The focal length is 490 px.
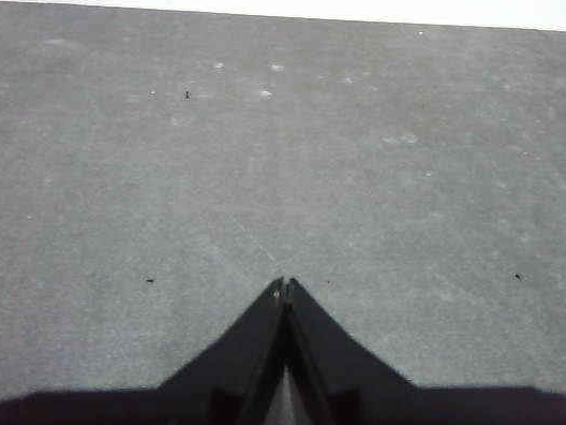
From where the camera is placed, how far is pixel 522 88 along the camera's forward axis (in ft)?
1.811

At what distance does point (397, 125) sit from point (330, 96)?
82 mm

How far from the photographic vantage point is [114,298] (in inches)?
10.48

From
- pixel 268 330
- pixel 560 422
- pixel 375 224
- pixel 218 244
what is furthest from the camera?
pixel 375 224

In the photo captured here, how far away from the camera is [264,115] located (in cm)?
45.4

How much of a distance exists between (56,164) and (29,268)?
111 millimetres

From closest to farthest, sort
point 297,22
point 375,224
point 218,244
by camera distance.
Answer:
point 218,244, point 375,224, point 297,22

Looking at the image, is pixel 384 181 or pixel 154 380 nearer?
pixel 154 380

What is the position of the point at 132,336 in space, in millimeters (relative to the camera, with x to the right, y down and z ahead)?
(-76, 62, 248)

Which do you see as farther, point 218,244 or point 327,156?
point 327,156

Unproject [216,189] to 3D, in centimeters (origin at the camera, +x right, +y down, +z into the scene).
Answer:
(-4.9, -1.7, 35.4)

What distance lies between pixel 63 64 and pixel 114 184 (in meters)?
0.239

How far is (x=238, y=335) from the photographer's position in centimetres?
9.8

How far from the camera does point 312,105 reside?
0.479 meters

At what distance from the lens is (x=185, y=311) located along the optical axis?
26.3 centimetres

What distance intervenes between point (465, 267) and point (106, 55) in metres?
0.445

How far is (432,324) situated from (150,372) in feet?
0.488

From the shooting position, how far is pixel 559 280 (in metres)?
0.303

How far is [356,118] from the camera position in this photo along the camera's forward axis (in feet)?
1.521

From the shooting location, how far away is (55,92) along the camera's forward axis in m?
0.459

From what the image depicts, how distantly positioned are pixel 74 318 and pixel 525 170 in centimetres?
35.7

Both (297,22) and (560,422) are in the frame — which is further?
(297,22)

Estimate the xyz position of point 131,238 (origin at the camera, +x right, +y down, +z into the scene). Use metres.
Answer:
(-0.095, 0.016, 0.305)
